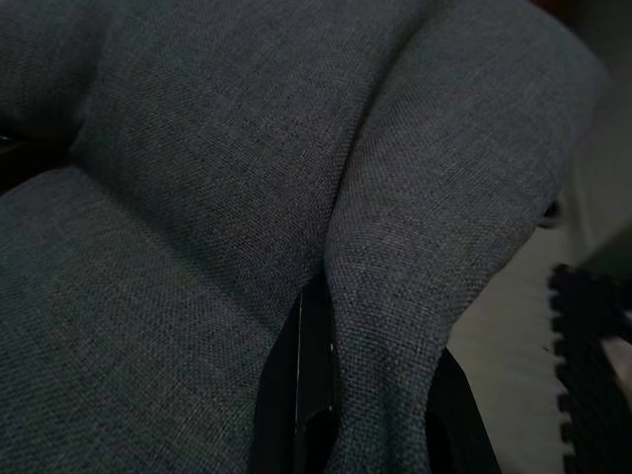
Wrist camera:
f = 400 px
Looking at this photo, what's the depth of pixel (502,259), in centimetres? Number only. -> 9.0
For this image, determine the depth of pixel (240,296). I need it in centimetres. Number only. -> 10.2
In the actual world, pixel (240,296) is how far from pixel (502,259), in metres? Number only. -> 0.063
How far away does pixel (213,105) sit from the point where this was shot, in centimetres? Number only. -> 11.0
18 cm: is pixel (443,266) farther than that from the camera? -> No
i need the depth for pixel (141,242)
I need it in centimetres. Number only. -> 11.1
